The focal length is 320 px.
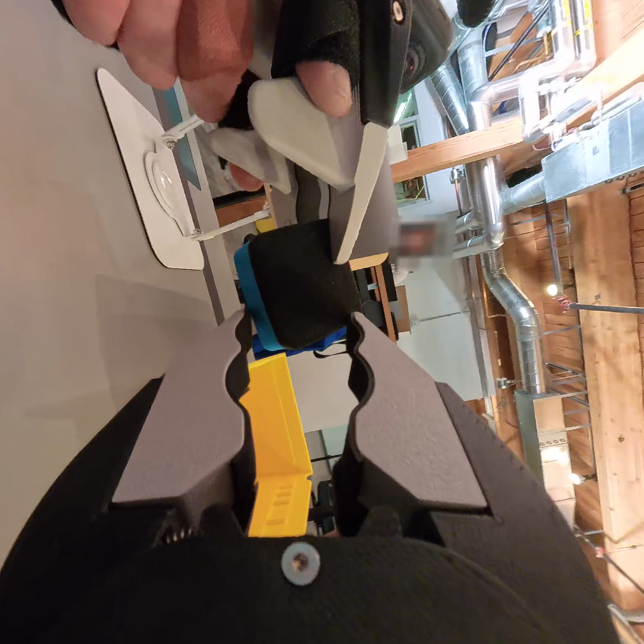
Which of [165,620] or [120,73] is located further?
[120,73]

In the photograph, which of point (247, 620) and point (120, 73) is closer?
point (247, 620)

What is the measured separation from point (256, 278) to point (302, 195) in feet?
0.218

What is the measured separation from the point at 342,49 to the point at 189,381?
0.126 meters

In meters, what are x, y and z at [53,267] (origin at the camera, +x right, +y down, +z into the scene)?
(-0.199, -0.040, 0.224)

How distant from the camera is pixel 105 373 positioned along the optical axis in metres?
0.247

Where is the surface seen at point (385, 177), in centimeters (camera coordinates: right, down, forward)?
(10.7, -25.5, 59.8)

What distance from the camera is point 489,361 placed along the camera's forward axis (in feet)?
15.297

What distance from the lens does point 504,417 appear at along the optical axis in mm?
4231

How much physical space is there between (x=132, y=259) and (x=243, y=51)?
268 millimetres

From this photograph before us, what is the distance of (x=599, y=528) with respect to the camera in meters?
3.632

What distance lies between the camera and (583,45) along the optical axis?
8.344ft

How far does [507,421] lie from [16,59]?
498.2 centimetres

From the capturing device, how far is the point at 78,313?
0.235 metres

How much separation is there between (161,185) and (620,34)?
3.897 meters

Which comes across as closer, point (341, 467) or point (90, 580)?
point (90, 580)

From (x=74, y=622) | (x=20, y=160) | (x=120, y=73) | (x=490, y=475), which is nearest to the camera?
(x=74, y=622)

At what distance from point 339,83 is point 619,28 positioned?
13.148ft

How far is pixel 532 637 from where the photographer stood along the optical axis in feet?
0.137

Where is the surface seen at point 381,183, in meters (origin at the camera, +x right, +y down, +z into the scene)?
(0.098, -0.235, 0.578)

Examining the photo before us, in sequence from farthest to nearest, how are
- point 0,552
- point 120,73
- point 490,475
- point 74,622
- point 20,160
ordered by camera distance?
point 120,73 → point 20,160 → point 0,552 → point 490,475 → point 74,622

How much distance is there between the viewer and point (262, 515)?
1.307ft

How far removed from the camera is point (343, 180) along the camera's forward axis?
0.136 m
